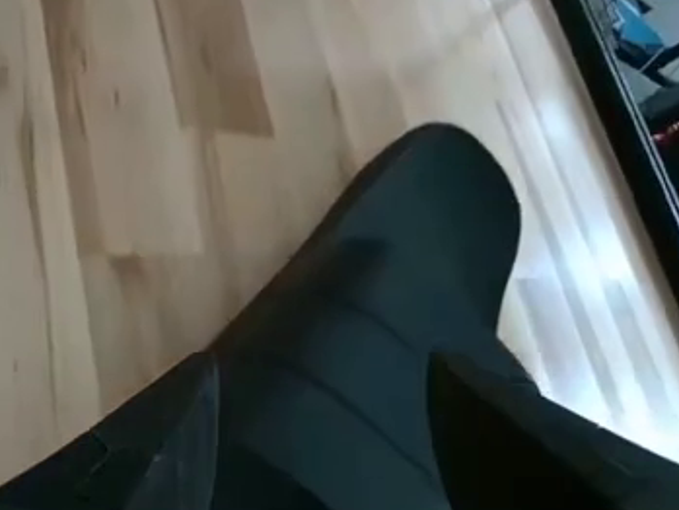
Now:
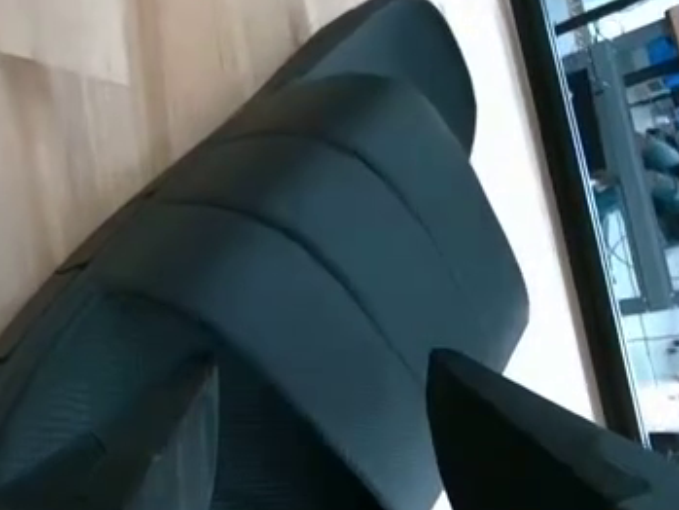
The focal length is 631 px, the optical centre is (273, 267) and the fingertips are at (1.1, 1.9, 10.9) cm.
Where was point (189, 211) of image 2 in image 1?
[240, 359]
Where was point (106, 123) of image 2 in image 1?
[188, 288]
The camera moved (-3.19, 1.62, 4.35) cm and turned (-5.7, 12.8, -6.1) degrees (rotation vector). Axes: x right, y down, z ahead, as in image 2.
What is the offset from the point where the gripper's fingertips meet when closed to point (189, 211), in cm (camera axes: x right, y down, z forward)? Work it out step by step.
In image 1: (240, 359)
Lens distortion: small
With the camera's turn undone = (240, 359) rotated by (5.7, -12.8, 6.1) degrees = (89, 286)
Disparity in x = 89 − 189 = -100 px
Pixels from centre = 89 − 273 = -184 px
Depth = (focal length × move right − pixels from centre × move ahead) / disparity = (631 × (-3.19) − (-184) × 4.35) / (-100) = (-2012.89 − (-800.4)) / (-100) = -1212.49 / (-100) = 12.1 cm
Right of the camera = (x − centre x) × depth / focal length = (189 − 273) × 12.1 / 631 = -1.6 cm
Down from the camera = (y − centre y) × depth / focal length = (211 − 267) × 12.1 / 631 = -1.1 cm
Offset = (right, down, depth) − fingertips = (-1.6, -1.1, 12.1) − (1.1, 1.9, 10.9) = (-2.7, -3.0, 1.2) cm
Would closing now pinch that exact spot? no
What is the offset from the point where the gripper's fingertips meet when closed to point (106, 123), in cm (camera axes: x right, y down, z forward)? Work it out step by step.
In image 1: (188, 288)
Lens distortion: small
With the camera's turn undone = (188, 288) rotated by (5.7, -12.8, 6.1) degrees = (39, 207)
Disparity in y = 207 − 123 = 84 px
Pixels from centre = 207 − 267 = -60 px
Depth = (focal length × move down − pixels from centre × move ahead) / disparity = (631 × 1.62 − (-60) × 4.35) / 84 = (1022.22 − (-261)) / 84 = 1283.22 / 84 = 15.3 cm
Right of the camera = (x − centre x) × depth / focal length = (106 − 273) × 15.3 / 631 = -4.0 cm
Down from the camera = (y − centre y) × depth / focal length = (123 − 267) × 15.3 / 631 = -3.5 cm
Offset = (right, down, depth) − fingertips = (-4.0, -3.5, 15.3) − (1.1, 1.9, 10.9) = (-5.1, -5.4, 4.4) cm
Would closing now pinch that exact spot? no
